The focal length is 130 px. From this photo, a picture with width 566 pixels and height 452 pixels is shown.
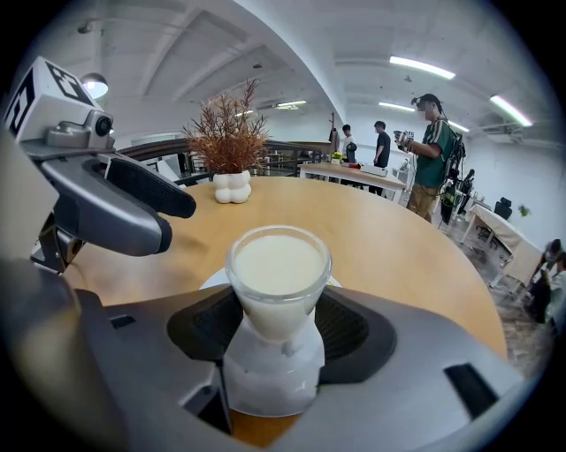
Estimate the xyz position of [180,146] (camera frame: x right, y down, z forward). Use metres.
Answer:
(-0.534, -0.409, 0.558)

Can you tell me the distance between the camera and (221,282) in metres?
0.129

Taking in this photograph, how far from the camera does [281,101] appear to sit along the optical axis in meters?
4.309

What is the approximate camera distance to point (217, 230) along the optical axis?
23.7 cm

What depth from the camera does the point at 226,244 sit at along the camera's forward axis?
205mm

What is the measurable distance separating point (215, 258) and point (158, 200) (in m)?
0.105

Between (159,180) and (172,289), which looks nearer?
(159,180)

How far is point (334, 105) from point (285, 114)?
3.498 m

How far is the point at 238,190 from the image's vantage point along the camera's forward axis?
13.38 inches

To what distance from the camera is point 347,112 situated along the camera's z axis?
14.188 ft

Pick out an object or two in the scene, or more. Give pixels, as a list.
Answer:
- dish (214, 282)
- cup (279, 274)

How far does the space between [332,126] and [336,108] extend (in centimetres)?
141.8

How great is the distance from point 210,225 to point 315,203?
27.9cm

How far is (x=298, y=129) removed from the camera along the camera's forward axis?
17.294 ft

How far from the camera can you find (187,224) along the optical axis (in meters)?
0.251

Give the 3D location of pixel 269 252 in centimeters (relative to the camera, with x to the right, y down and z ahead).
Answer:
(-0.7, 1.7, 7.6)

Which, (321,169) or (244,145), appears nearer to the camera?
(244,145)
